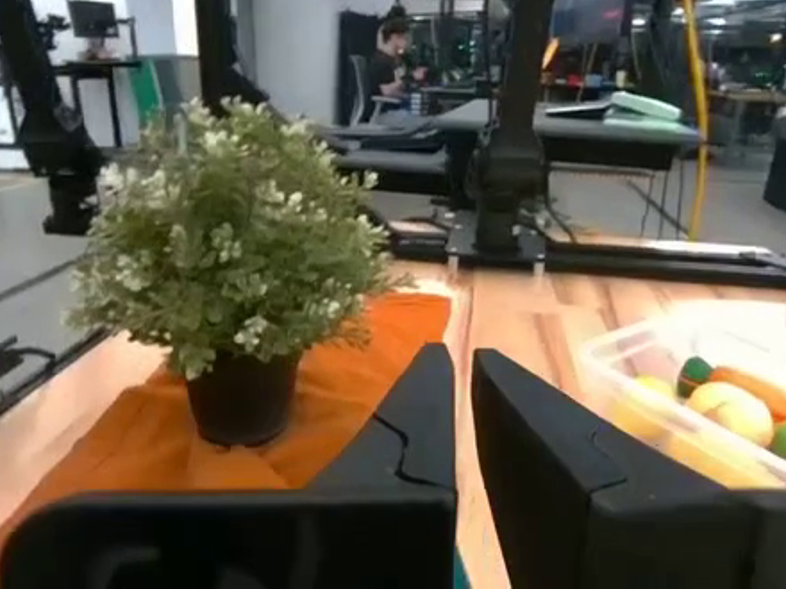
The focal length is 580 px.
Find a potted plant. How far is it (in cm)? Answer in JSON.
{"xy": [229, 259], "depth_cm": 29.2}
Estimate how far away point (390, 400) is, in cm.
8.0
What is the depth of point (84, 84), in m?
4.909
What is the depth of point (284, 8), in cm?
509.8
